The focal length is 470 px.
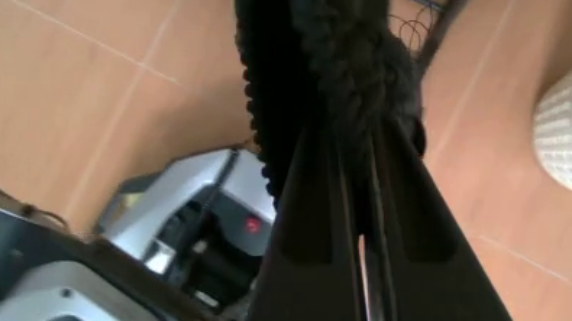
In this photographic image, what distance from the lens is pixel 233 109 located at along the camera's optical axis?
52.68 inches

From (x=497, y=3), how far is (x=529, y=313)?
843 mm

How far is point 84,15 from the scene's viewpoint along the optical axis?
4.599 ft

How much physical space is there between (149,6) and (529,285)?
131.5 cm

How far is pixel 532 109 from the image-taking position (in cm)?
122.8

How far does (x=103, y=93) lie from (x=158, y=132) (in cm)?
20.3

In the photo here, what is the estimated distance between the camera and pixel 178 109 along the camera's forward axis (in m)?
1.356

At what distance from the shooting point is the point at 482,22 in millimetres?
1249

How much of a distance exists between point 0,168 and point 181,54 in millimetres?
622

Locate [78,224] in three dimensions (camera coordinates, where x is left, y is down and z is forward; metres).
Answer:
(0.583, 0.182, 1.374)

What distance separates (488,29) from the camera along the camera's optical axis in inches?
49.10

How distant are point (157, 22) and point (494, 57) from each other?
96.4 centimetres

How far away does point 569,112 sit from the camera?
987 millimetres

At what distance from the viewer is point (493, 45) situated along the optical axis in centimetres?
124.5

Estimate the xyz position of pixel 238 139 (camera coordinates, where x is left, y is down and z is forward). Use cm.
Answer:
(13.0, -5.9, 132.9)

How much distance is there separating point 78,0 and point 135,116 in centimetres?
39.7

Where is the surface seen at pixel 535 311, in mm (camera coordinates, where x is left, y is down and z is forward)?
(-660, 401, 1213)

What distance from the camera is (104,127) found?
137.8cm
